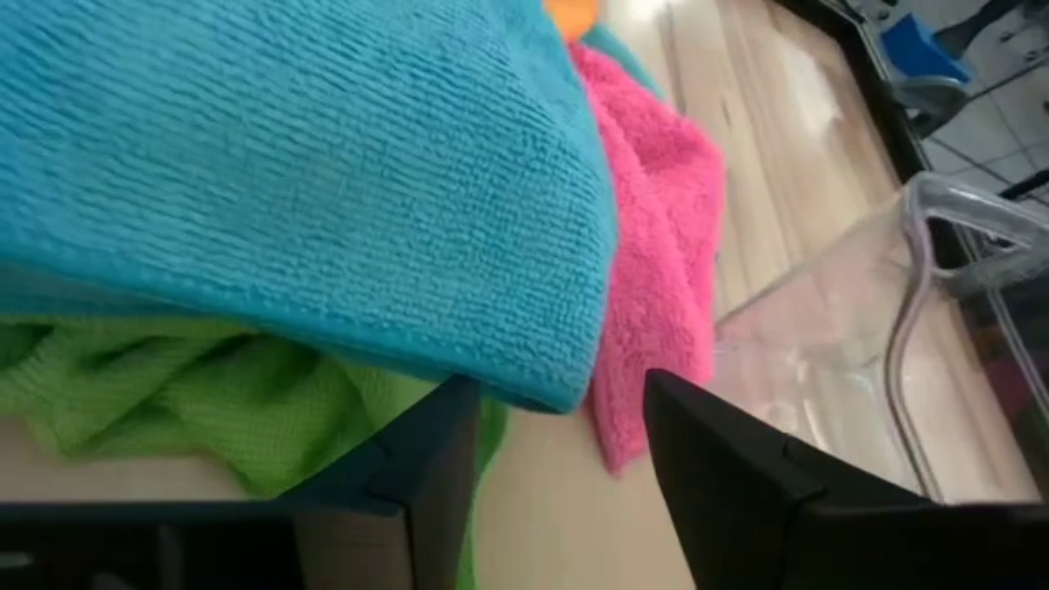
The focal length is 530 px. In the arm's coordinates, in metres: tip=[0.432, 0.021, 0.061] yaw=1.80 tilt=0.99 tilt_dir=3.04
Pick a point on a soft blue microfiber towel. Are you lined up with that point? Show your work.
Soft blue microfiber towel: at (307, 169)
Where the gripper would land if lowered straight down: (569, 388)
Error right in the image ≈ -0.058 m
Error up in the image ≈ 0.027 m
Image right, in the arm's axes = (cos(yaw), sin(yaw)) = (cos(1.80), sin(1.80)) = (-0.227, 0.974)
Image up, in the arm's axes = (-sin(yaw), cos(yaw)) = (-0.974, -0.227)
Move = error right × image right + error up × image up = -0.058 × (-0.227, 0.974) + 0.027 × (-0.974, -0.227) = (-0.013, -0.063) m
New position = tip + move = (0.432, 0.021) + (-0.013, -0.063) = (0.419, -0.042) m
Length of the move = √((-0.013)² + (-0.063)²) = 0.064 m
Lined up (within 0.02 m)? 0.064 ≥ 0.02, so no
